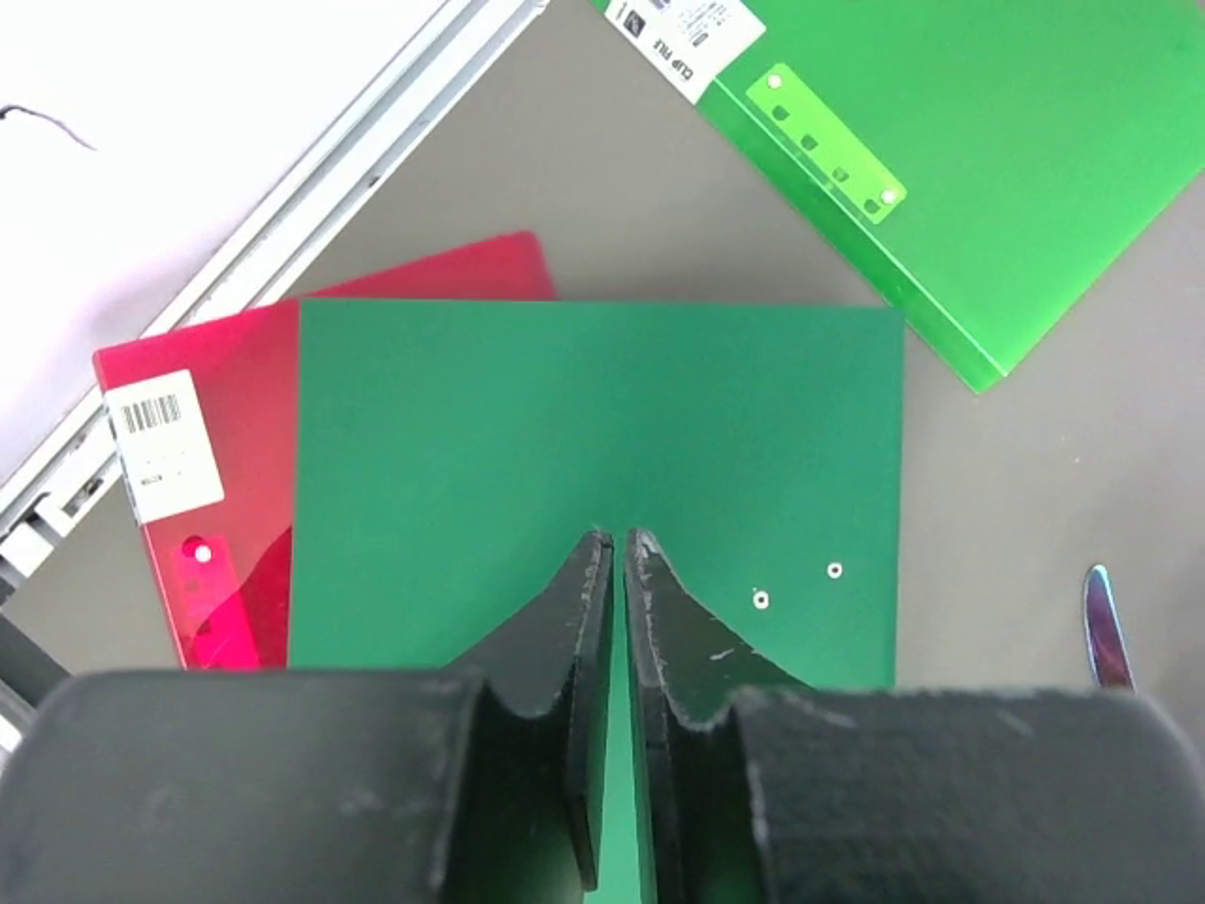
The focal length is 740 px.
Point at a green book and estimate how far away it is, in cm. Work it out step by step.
Position in the image: (475, 434)
Opposite edges: (298, 481), (899, 499)
Size in the image = √((899 − 298)² + (499 − 481)²) = 601 px
True size ≈ 27.8 cm
Depth = focal length × true size ÷ size in the image = 740 × 27.8 ÷ 601 = 34.2 cm
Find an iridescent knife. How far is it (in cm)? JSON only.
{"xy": [1106, 645], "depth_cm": 39.9}
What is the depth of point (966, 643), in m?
0.397
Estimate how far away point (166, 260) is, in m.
0.406
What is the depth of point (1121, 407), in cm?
40.5
